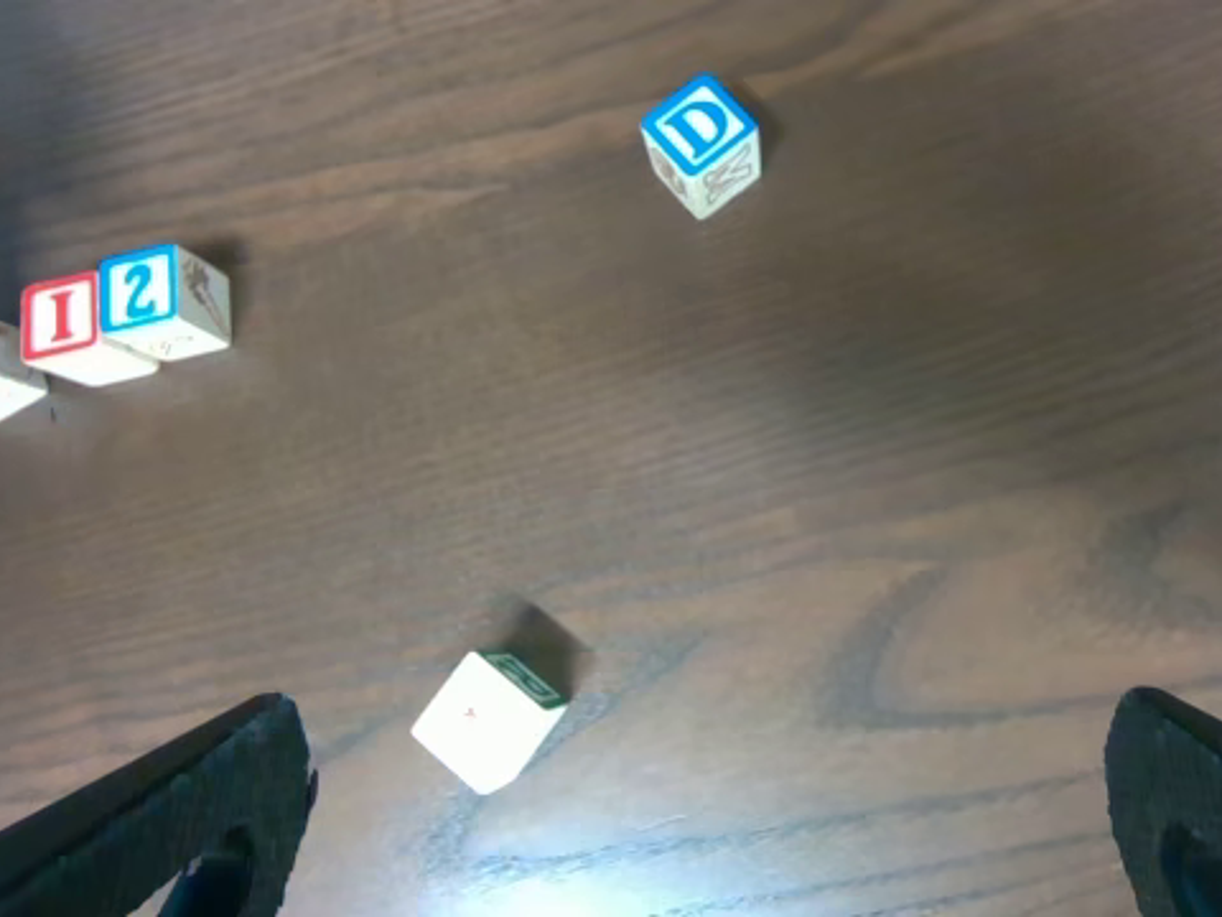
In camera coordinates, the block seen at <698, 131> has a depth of 27.6 centimeters.
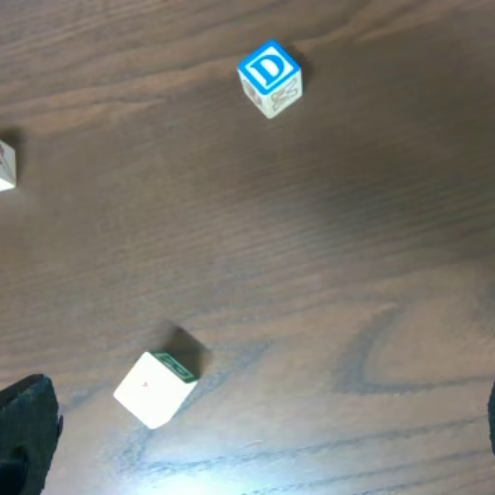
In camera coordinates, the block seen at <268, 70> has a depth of 27.6 centimeters.
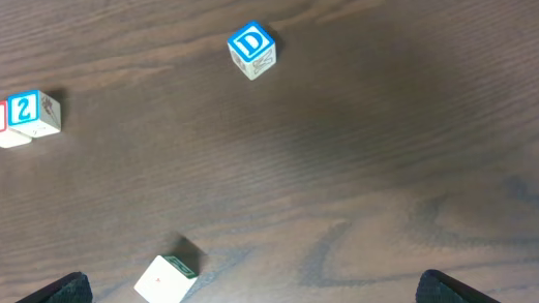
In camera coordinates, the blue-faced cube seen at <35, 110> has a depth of 28.6 centimeters.
